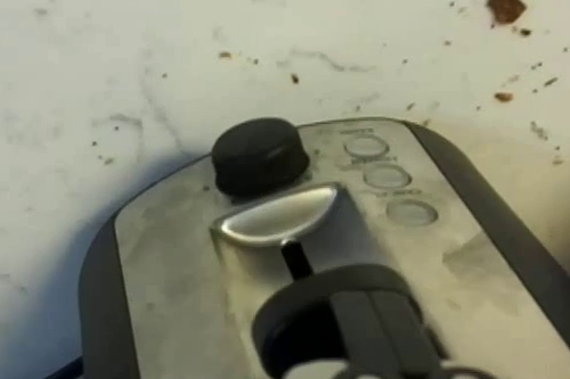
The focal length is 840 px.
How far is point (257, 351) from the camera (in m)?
0.201
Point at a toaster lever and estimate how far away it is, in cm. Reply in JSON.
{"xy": [279, 319], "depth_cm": 20.0}
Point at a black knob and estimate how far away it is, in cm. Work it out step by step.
Pixel: (260, 156)
Edges: (215, 173), (303, 141)
Size in pixels = √((303 - 215)² + (173 - 141)²) = 94 px
Actual size ≈ 2.8 cm
Depth = focal length × actual size / size in pixels = 840 × 2.8 / 94 = 25.0 cm
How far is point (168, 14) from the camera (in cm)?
26.3
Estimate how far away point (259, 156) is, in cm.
24.2
